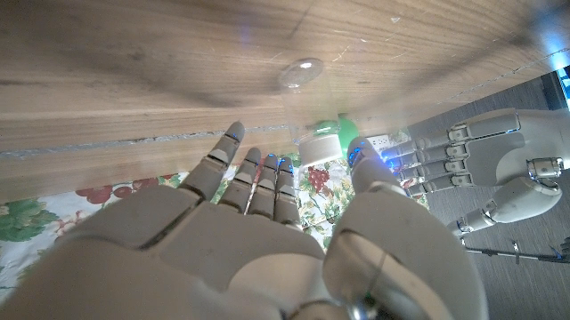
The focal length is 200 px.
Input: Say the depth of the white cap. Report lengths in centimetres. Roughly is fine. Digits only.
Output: 16
